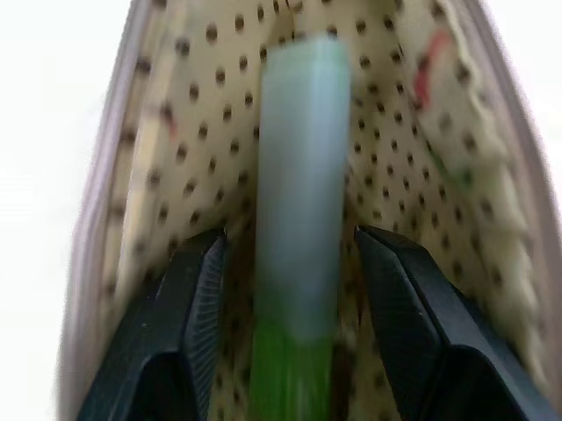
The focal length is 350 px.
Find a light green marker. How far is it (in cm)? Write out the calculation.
Location: (299, 220)
Edge pixels: (256, 226), (341, 229)
Size in the image = √((341 − 256)² + (229 − 226)²) = 85 px
Real size ≈ 2.3 cm
Distance = focal length × real size ÷ size in the image = 350 × 2.3 ÷ 85 = 9.5 cm
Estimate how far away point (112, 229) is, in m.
0.07
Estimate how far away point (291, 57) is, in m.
0.08
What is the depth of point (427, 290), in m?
0.06
